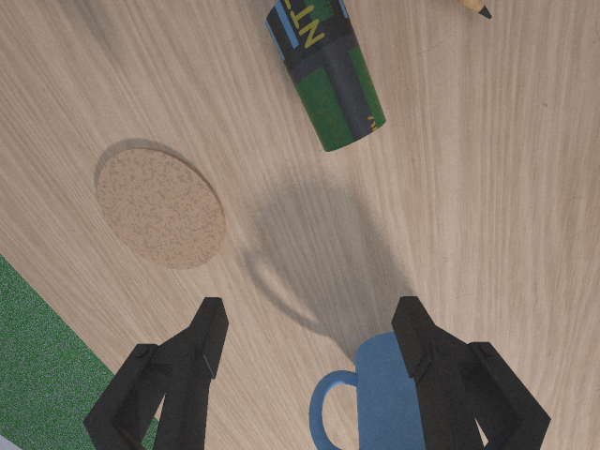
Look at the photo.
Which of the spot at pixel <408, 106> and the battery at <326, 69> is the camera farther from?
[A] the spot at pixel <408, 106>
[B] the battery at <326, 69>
[A] the spot at pixel <408, 106>
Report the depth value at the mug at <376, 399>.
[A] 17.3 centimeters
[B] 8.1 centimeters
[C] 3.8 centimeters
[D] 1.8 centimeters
[A] 17.3 centimeters
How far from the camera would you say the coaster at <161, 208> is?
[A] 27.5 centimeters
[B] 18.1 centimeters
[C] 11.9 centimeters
[B] 18.1 centimeters
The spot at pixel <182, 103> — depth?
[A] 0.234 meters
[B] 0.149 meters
[B] 0.149 meters
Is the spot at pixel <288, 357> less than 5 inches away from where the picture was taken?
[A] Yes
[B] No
[B] No
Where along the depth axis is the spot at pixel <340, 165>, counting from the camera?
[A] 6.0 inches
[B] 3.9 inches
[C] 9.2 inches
[A] 6.0 inches
